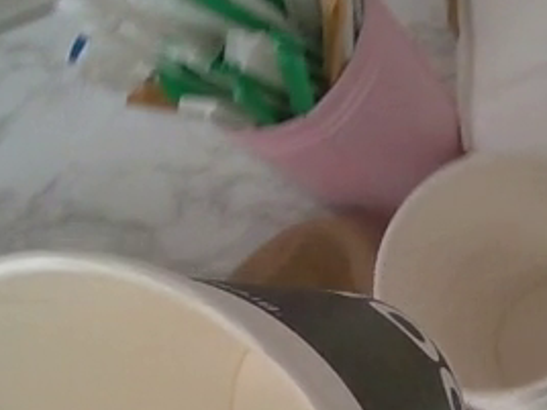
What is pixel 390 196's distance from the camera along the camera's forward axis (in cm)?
44.5

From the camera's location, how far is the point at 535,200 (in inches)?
10.93

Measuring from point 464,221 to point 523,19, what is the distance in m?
0.223

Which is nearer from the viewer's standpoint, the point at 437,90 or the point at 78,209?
the point at 437,90

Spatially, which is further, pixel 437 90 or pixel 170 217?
pixel 170 217

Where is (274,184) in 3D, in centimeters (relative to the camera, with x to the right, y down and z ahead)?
(0.2, -1.3, 57.6)

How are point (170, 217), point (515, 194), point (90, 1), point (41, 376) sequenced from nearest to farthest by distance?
point (41, 376) → point (515, 194) → point (90, 1) → point (170, 217)

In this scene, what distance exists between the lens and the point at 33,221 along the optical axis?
698 millimetres

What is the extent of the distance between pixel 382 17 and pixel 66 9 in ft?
0.467

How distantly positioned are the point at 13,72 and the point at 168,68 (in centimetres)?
49.0

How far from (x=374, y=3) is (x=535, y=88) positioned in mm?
115

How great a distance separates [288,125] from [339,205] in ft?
0.303

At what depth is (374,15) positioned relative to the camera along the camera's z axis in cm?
38.5

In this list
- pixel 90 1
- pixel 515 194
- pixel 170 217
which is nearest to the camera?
pixel 515 194

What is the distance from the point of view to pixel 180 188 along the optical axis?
2.043 ft

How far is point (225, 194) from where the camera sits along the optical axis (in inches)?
23.50

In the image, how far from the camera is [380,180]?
1.419 feet

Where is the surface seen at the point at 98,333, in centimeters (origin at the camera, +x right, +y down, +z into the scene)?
(-3.0, 2.3, 14.3)

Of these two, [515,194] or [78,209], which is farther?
[78,209]

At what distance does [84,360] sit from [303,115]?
246 mm

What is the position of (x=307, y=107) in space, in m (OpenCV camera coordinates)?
(0.016, -0.043, 0.370)

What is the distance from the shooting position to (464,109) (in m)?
0.465

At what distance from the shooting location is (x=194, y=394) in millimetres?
166
